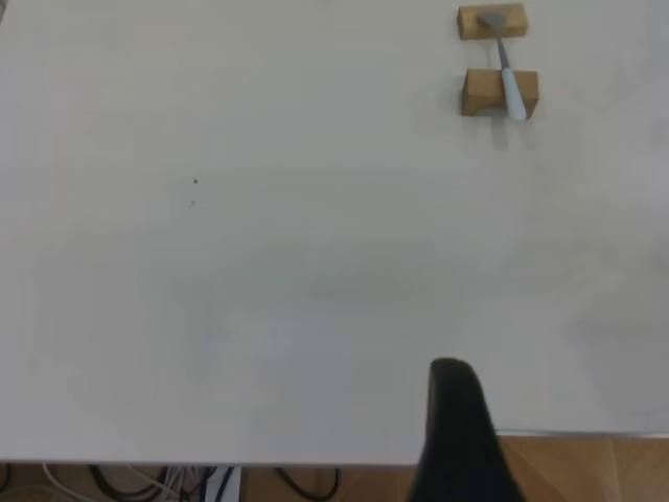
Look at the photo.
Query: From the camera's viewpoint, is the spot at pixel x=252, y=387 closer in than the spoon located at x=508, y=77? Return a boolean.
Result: true
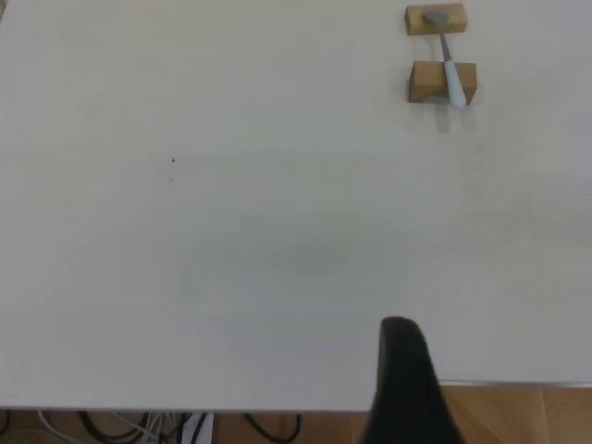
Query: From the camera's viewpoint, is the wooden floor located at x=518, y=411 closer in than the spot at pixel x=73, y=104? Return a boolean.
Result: false
